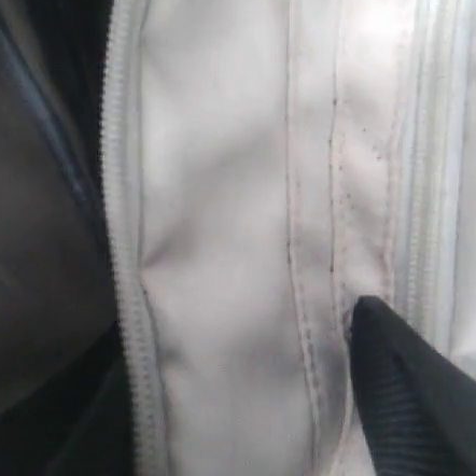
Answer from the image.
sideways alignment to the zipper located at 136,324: Left 2.3 centimetres.
